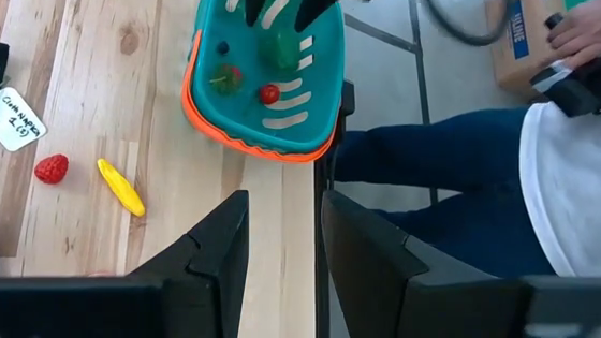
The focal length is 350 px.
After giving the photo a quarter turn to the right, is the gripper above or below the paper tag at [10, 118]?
Below.
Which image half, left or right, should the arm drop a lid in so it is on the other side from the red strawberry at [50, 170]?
Right.
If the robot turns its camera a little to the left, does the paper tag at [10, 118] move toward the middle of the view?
Yes.
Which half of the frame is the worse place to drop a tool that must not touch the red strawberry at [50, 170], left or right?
Left.
